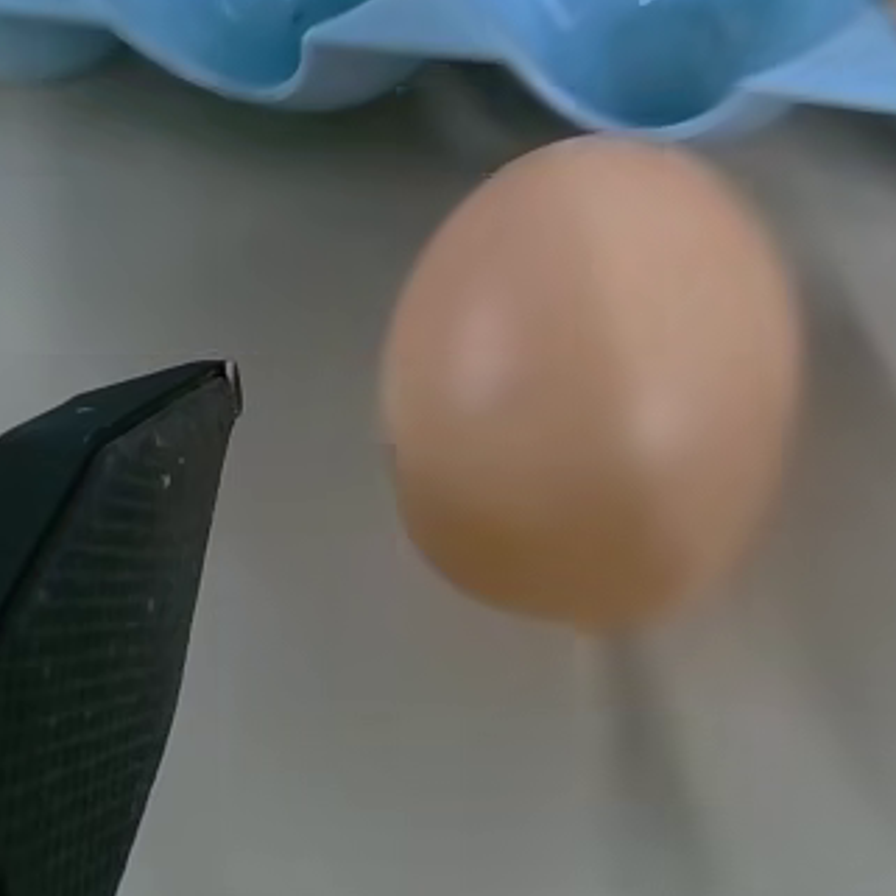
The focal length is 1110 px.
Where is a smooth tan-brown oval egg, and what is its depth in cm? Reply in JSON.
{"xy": [595, 339], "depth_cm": 8.5}
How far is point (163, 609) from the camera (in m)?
0.084
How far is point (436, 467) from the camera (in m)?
0.090
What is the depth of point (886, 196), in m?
0.135
